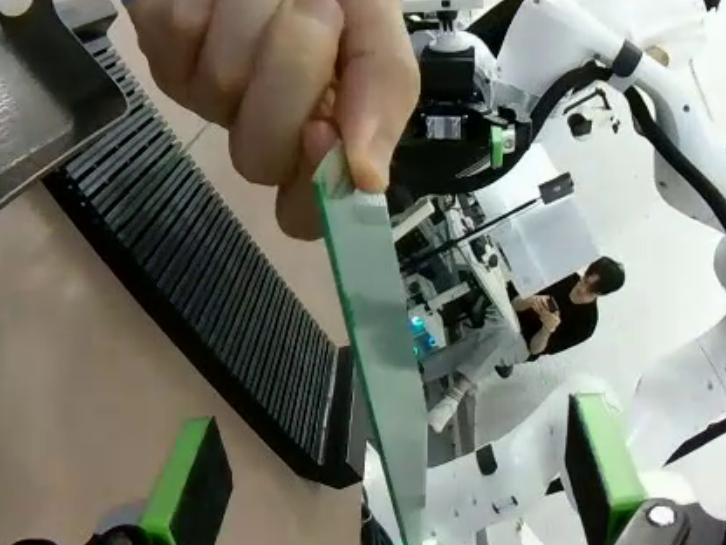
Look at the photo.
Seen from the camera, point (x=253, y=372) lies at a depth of 52.6 centimeters.
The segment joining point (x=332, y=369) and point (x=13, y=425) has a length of 38.9 centimeters.
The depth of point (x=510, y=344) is 305.4 centimeters.
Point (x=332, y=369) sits 66.1 centimeters from the camera.
